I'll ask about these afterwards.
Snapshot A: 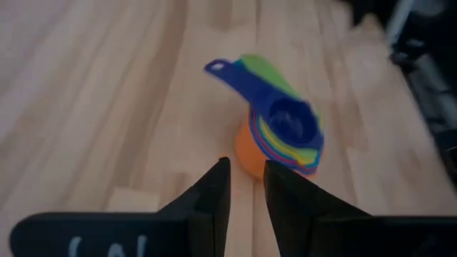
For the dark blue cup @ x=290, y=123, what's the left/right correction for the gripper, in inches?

Right: 1.9 in.

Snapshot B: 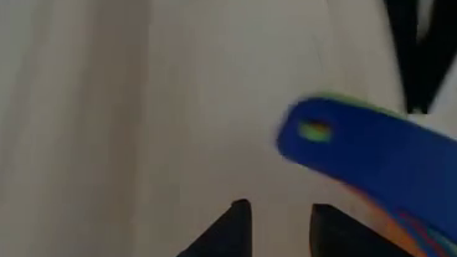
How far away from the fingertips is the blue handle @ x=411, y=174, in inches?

Roughly 1.6 in.

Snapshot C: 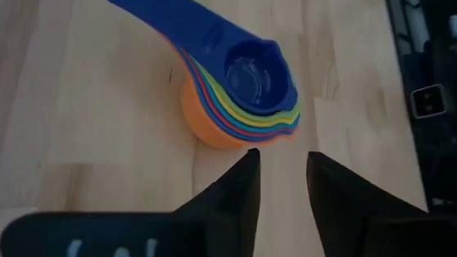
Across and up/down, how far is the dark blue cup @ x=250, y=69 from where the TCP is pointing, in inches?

Left: 0.8 in, then up: 0.9 in.

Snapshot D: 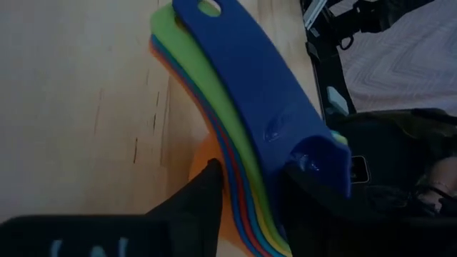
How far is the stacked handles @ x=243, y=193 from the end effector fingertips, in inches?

Roughly 0.7 in.

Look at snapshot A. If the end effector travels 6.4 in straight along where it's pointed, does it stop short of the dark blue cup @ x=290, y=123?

No.

